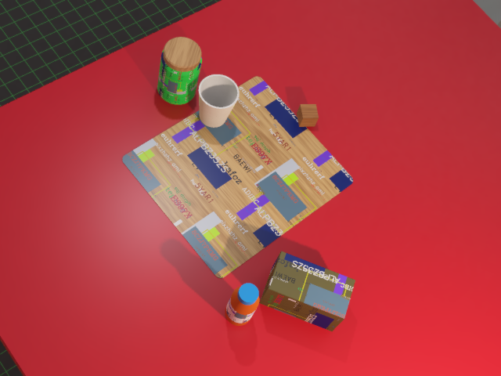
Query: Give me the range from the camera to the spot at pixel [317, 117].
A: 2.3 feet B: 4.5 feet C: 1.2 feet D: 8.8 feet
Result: B: 4.5 feet
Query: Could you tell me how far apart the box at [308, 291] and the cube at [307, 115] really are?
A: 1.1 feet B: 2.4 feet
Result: A: 1.1 feet
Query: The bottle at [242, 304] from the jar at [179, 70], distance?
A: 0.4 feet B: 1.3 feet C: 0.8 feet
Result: B: 1.3 feet
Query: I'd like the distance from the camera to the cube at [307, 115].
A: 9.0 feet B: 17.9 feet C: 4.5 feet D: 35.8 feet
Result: C: 4.5 feet
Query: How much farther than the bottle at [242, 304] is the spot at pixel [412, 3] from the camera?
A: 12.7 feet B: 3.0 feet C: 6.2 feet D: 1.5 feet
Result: D: 1.5 feet
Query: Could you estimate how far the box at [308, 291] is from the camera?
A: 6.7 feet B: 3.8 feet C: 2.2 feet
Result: B: 3.8 feet
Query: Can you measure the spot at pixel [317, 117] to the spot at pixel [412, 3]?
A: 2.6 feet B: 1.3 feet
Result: B: 1.3 feet
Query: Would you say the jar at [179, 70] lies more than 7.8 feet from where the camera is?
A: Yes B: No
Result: B: No
